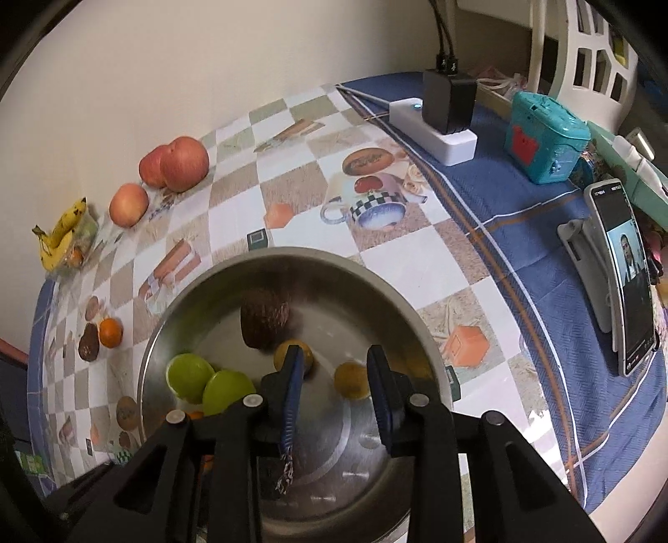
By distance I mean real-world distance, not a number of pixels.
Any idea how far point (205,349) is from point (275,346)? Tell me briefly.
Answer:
About 68 millimeters apart.
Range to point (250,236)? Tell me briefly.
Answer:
Maybe 233 millimeters.
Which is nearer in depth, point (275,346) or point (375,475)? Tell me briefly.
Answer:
Point (375,475) is the nearer one.
